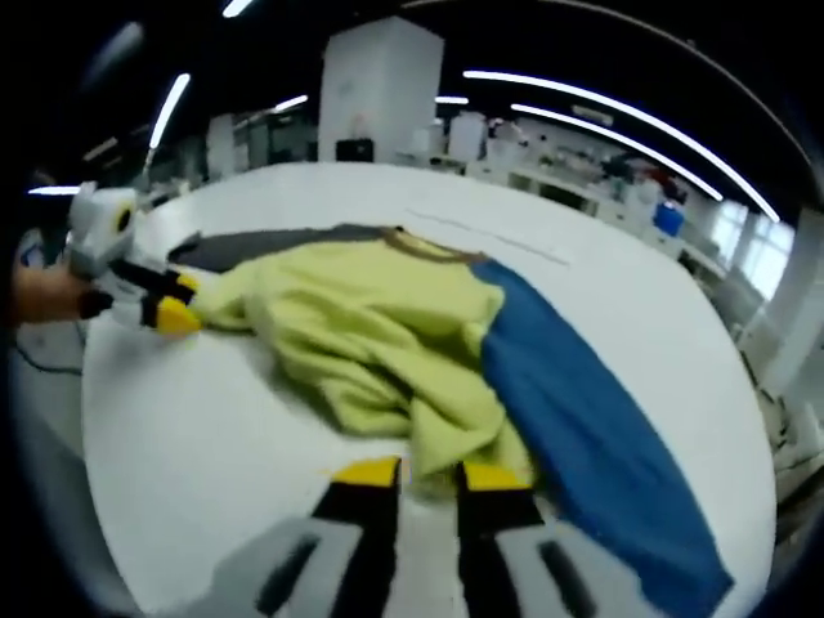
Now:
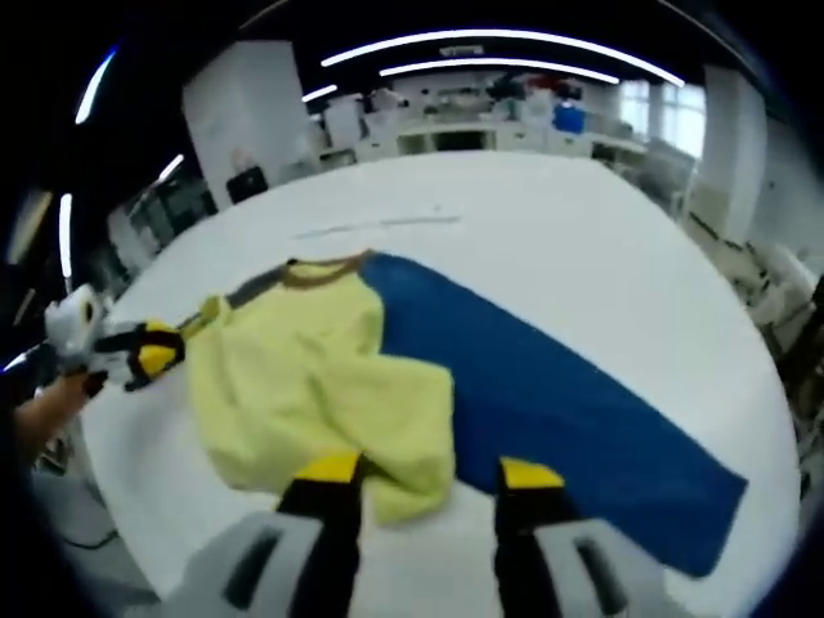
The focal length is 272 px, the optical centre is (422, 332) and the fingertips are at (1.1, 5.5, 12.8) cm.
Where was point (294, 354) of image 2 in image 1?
[382, 306]
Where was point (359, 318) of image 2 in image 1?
[463, 305]
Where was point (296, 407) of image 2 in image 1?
[369, 350]
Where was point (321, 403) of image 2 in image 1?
[396, 357]
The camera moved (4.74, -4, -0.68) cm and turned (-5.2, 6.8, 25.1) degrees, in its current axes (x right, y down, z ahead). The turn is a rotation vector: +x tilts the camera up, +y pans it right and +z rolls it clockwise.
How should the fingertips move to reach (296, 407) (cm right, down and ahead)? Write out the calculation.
Same point in image 1: (369, 350)
Lens distortion: too large to triangulate
Depth by eye ≈ 15.6 cm
Right of the camera ≈ -8.1 cm
Down from the camera ≈ 4.8 cm
From the fingertips = (right, down, depth) - fingertips = (-8.1, 4.8, 15.6) - (1.1, 5.5, 12.8) = (-9.2, -0.7, 2.8) cm
Would the fingertips close on that exact spot? no
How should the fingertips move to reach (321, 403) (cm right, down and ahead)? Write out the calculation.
Same point in image 1: (396, 357)
Lens distortion: too large to triangulate
Depth by eye ≈ 16.1 cm
Right of the camera ≈ -6.5 cm
Down from the camera ≈ 4.5 cm
From the fingertips = (right, down, depth) - fingertips = (-6.5, 4.5, 16.1) - (1.1, 5.5, 12.8) = (-7.6, -1.0, 3.3) cm
Would the fingertips close on that exact spot? no
